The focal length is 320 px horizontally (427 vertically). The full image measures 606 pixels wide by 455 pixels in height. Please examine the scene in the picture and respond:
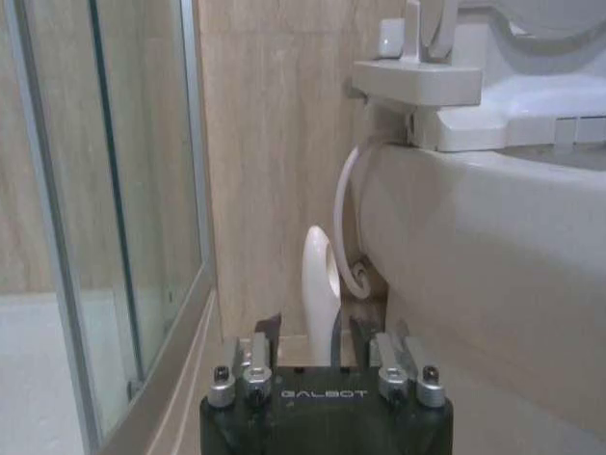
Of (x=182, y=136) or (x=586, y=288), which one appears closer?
(x=586, y=288)

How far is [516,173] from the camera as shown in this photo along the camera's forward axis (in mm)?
308

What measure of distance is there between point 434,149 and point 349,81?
38.0 centimetres

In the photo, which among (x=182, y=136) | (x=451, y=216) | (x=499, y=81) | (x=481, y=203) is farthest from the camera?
(x=182, y=136)

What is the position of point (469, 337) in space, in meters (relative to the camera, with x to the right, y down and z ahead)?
(0.222, 0.111, 0.414)

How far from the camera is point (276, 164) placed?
77.2 centimetres

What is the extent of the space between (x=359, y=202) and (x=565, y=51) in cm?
37.2

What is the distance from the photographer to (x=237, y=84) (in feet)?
2.45

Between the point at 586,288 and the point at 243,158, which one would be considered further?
the point at 243,158

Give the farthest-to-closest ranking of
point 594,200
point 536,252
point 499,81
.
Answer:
point 499,81 → point 536,252 → point 594,200

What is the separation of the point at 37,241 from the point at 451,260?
2.979 feet

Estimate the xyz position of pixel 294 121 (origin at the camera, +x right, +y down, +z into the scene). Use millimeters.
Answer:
(-23, -192, 764)

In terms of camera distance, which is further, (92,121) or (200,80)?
(200,80)

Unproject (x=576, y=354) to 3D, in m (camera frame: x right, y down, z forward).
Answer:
(0.256, 0.089, 0.290)

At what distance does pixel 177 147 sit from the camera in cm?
69.7

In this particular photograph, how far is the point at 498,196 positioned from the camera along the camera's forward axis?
32.4 centimetres

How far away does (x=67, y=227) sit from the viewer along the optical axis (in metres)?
0.34

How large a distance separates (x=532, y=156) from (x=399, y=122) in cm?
20.4

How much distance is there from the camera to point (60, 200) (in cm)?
33.1

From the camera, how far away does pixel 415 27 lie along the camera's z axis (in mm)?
503

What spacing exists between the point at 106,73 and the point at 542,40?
601 millimetres

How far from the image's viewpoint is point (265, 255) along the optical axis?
796 mm

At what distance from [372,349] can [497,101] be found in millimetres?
429
